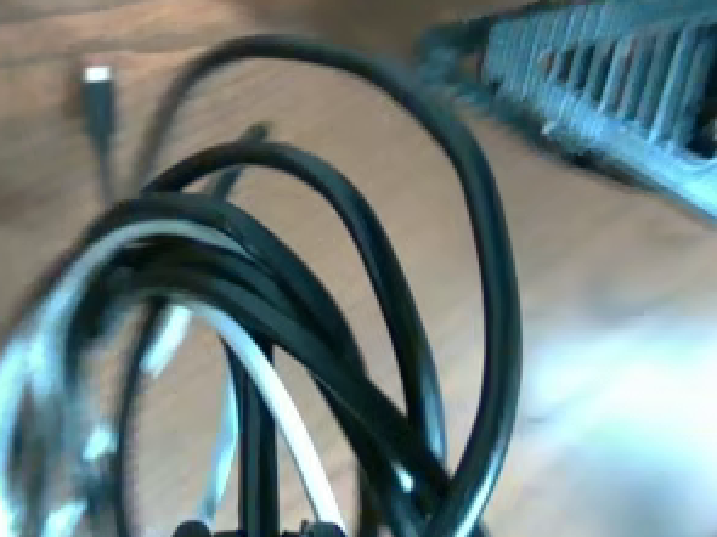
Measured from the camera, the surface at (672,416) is 48 centimetres away.
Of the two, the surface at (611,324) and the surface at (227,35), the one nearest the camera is the surface at (227,35).
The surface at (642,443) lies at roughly 46 centimetres from the camera.
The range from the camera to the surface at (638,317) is 48 centimetres.
